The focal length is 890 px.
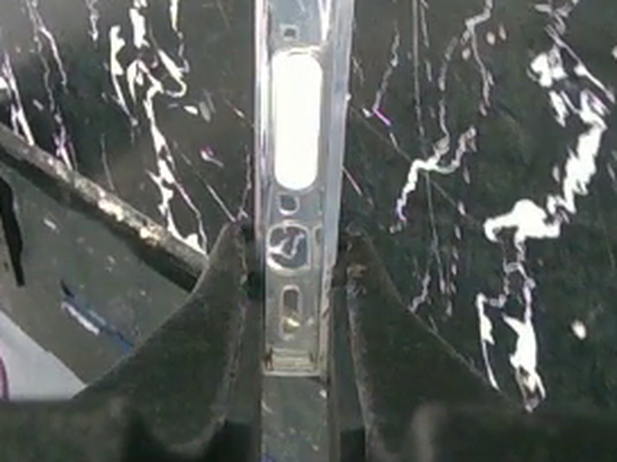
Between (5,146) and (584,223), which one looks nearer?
(584,223)

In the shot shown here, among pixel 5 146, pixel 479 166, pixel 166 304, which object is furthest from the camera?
pixel 5 146

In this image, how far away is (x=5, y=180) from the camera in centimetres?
48.1

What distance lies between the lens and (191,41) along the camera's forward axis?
289 mm

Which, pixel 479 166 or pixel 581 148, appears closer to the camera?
pixel 581 148

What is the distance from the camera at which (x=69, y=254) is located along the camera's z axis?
0.457 metres

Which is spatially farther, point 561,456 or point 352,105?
point 352,105

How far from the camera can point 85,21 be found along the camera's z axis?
335mm

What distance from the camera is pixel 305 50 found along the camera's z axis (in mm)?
109

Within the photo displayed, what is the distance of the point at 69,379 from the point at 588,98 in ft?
1.339

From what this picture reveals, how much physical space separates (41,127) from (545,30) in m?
0.278

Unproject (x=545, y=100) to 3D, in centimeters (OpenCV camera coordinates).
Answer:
(5.4, -3.0, 19.9)

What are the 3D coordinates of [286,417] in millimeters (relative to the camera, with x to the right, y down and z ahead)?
(-8, 73, 362)

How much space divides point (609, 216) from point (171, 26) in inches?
6.34

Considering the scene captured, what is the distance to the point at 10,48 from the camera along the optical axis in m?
0.397

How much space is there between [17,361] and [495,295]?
42.9cm

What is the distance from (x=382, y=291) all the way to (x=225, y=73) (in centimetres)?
18.3

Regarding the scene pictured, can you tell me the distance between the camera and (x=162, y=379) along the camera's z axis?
8.6cm

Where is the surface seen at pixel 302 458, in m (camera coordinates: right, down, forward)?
(-0.002, 0.089, 0.365)

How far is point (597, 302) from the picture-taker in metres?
0.215

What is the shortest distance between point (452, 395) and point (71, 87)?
31.5 cm

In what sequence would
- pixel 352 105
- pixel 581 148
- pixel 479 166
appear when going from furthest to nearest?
pixel 352 105 > pixel 479 166 > pixel 581 148

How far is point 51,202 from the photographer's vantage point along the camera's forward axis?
1.474 feet
